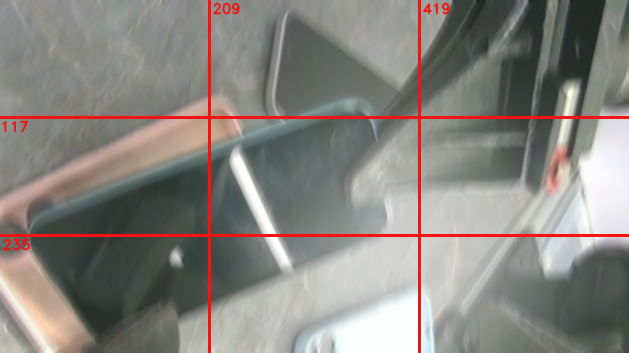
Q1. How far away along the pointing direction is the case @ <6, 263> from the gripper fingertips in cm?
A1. 6.4 cm

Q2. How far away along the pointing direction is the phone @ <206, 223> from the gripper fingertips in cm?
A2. 7.2 cm

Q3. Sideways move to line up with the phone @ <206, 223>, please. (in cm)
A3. left: 5.1 cm

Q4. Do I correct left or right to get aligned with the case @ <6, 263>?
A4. left

